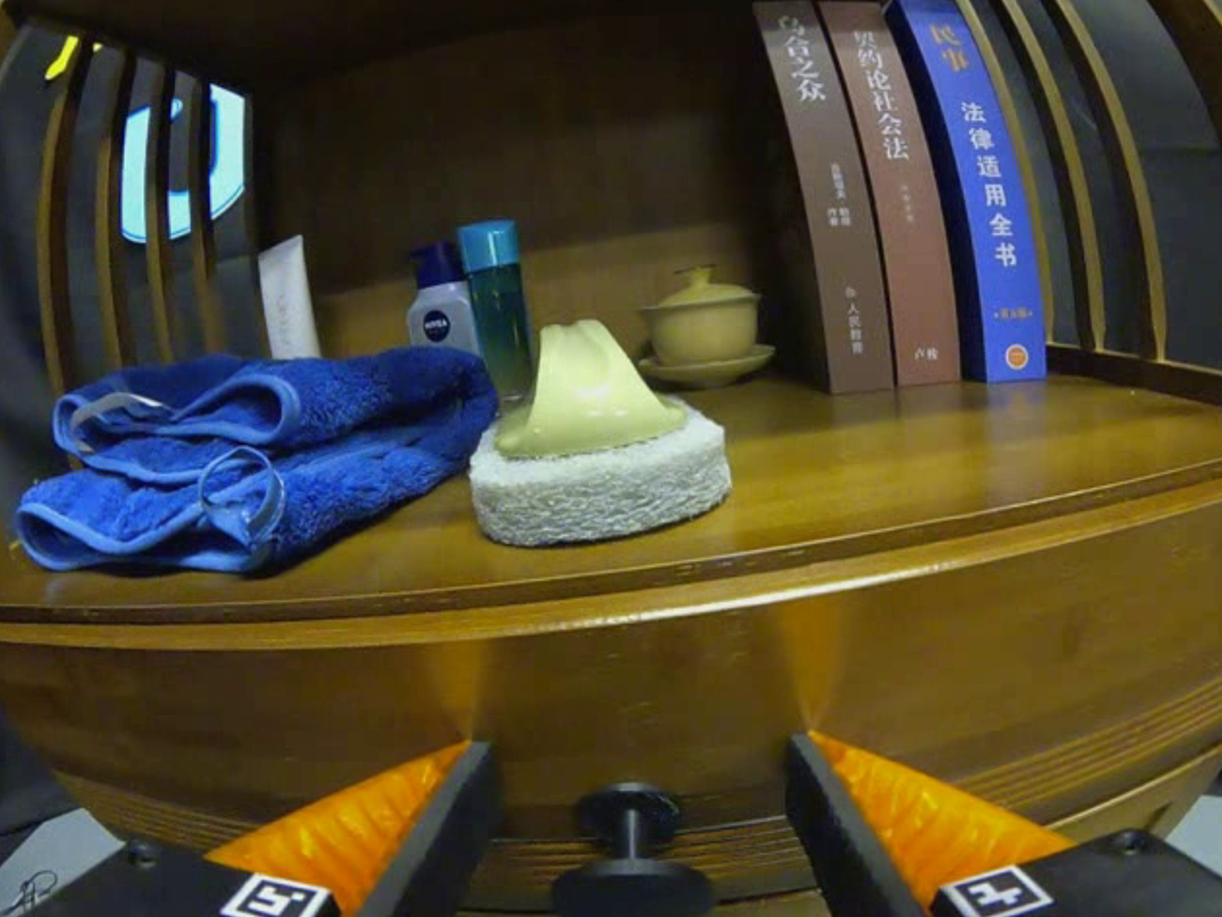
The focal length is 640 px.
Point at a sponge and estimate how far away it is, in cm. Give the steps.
Position in the image: (632, 488)
Edge pixels: (472, 495), (725, 454)
Size in pixels = √((725 − 472)² + (495 − 454)²) = 256 px
Physical size ≈ 6.7 cm
Depth = focal length × physical size / size in pixels = 640 × 6.7 / 256 = 16.8 cm
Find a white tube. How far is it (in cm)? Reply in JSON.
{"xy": [278, 265], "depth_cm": 36.2}
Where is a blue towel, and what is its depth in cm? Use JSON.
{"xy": [243, 453], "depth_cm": 16.7}
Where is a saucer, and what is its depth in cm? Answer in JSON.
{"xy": [717, 372], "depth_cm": 37.1}
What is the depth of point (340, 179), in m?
0.410
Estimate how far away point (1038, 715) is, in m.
0.128
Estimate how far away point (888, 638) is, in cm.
12.2
